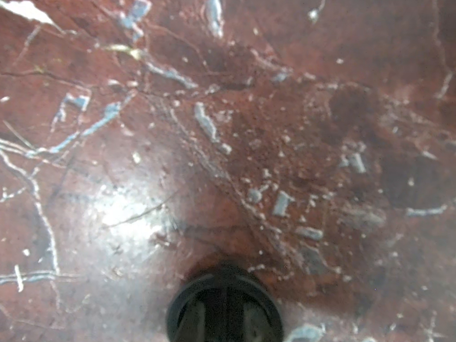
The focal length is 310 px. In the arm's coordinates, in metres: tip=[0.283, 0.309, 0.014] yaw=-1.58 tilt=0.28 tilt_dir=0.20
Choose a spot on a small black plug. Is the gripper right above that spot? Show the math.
Small black plug: pixel (225, 291)
Going straight down, the gripper lands at: (223, 317)
Error right in the image: about 0.000 m
Error up in the image: about 0.008 m
Image right, in the arm's axes = (cos(yaw), sin(yaw)) = (cos(-1.58), sin(-1.58)) = (-0.009, -1.000)
Image up, in the arm's axes = (-sin(yaw), cos(yaw)) = (1.000, -0.009)
Move = error right * image right + error up * image up = 0.000 * (-0.009, -1.000) + 0.008 * (1.000, -0.009) = (0.008, 0.000) m
Target = tip + move = (0.283, 0.309) + (0.008, 0.000) = (0.291, 0.309) m
Length of the move = sqrt(0.008^2 + 0.000^2) = 0.008 m
Lined up (within 0.02 m)? 0.008 < 0.02, so yes
